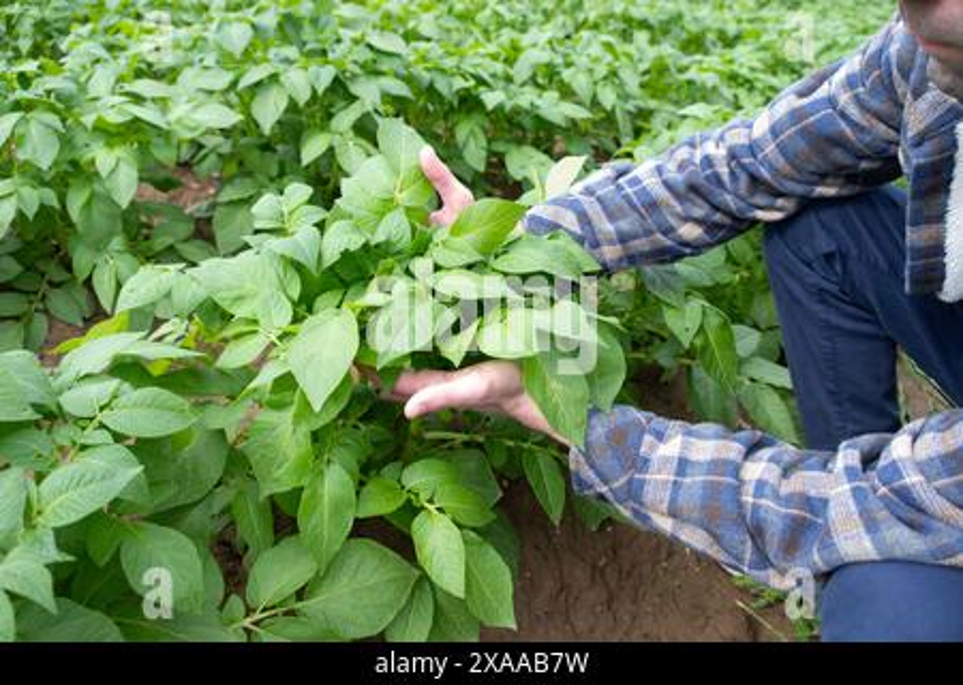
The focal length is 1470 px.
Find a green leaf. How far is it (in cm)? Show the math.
Location: (360, 589)
Opposite edges: (315, 621), (403, 559)
Size in pixels = √((403 − 315)² + (621 − 559)²) = 108 px
Physical size ≈ 10.5 cm
Depth = focal length × physical size / size in pixels = 1470 × 10.5 / 108 = 142.9 cm
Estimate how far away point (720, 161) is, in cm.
162.3
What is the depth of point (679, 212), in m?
1.629
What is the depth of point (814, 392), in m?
1.729
